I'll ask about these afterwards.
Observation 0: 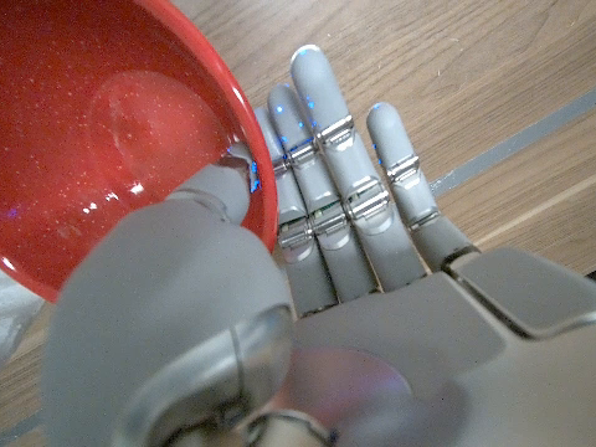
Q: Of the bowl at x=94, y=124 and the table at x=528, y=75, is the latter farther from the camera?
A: yes
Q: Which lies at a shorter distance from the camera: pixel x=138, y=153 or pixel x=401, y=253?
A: pixel x=401, y=253
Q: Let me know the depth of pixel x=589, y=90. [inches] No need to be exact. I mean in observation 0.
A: 10
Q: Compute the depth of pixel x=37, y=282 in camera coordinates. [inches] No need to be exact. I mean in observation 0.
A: 6
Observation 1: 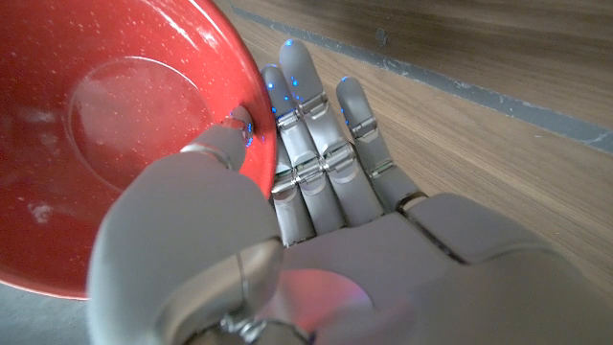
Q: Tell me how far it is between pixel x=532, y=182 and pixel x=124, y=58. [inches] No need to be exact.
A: 14
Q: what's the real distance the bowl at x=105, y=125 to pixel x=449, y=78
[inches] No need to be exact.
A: 11
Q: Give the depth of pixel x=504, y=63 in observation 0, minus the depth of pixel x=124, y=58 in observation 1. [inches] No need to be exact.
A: 4
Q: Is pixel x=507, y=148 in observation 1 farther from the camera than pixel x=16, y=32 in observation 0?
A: yes
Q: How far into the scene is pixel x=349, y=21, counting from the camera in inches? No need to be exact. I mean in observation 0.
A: 8
